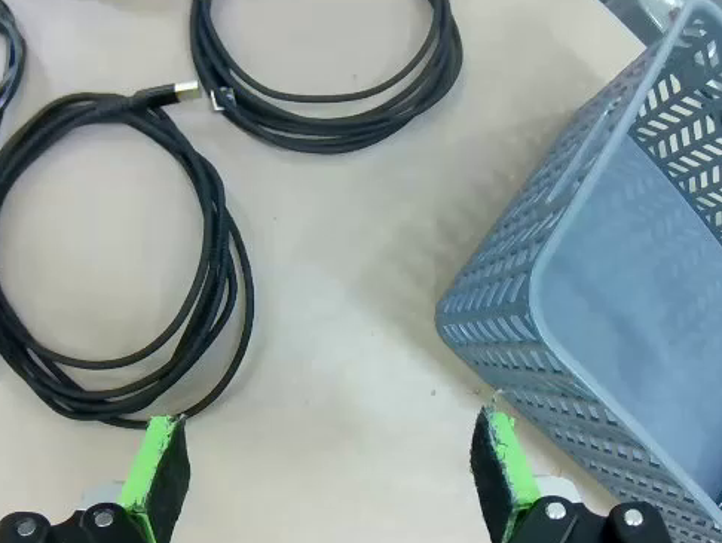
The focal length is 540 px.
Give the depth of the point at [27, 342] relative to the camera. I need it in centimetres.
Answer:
Around 23.9 cm.
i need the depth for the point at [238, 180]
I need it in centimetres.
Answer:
Around 28.4 cm.
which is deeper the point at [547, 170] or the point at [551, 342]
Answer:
The point at [547, 170].
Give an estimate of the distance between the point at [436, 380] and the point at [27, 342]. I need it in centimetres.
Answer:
Around 22.2 cm.
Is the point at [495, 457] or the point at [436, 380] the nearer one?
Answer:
The point at [495, 457].
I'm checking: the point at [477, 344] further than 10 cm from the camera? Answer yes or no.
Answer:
Yes.
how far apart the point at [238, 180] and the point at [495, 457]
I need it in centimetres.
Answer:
Around 21.5 cm.
